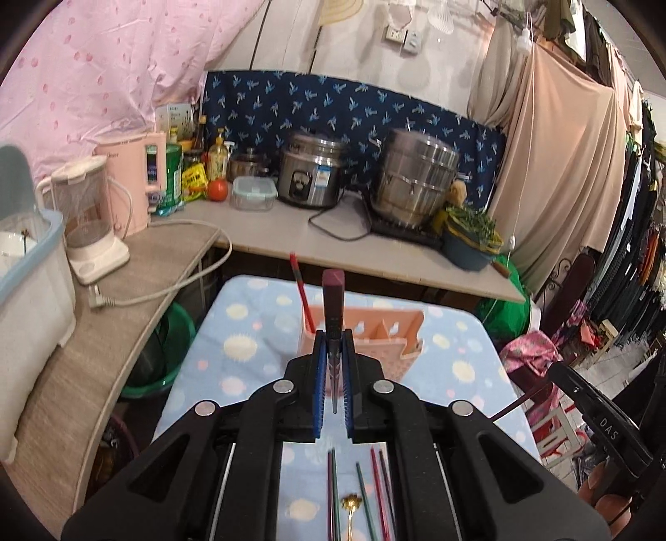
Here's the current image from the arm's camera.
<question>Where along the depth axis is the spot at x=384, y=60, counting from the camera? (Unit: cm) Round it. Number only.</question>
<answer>89</answer>
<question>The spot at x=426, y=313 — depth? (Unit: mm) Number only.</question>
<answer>624</answer>
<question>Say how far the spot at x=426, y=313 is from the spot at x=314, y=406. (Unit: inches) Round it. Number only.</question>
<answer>24</answer>
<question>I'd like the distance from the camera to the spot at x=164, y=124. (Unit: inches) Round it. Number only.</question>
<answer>28</answer>
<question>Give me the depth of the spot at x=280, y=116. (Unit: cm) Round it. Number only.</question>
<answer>97</answer>
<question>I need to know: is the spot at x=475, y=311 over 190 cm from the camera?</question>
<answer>no</answer>
